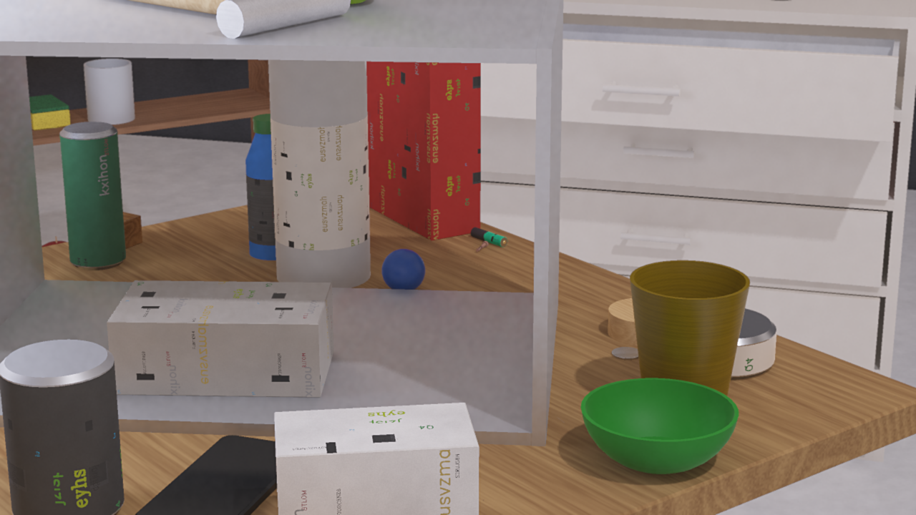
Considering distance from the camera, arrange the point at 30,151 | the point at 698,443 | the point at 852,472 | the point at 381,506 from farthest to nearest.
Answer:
the point at 852,472 > the point at 30,151 > the point at 698,443 > the point at 381,506

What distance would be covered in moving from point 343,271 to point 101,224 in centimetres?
23.8

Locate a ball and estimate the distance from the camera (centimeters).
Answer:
(403, 270), 152.6 centimeters

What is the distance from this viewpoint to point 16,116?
1470mm

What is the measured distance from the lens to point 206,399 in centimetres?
129.3

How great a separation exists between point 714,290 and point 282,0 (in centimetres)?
40.2

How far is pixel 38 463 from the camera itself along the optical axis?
1.092m

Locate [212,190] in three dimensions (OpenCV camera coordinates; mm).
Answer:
(-609, -166, 4198)

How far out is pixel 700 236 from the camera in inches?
105.38

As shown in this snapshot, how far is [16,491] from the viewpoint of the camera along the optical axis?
1.111 m

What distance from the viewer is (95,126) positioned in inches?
62.71

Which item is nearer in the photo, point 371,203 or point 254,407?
point 254,407

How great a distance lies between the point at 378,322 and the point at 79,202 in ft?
1.102

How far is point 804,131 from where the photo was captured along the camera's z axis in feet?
7.839

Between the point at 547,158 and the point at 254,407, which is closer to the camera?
the point at 547,158

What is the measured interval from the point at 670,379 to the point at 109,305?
523 millimetres

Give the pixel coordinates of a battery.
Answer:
(489,237)

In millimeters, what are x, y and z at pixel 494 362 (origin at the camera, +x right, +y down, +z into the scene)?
(30, 84, 1363)

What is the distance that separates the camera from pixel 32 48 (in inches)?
46.19
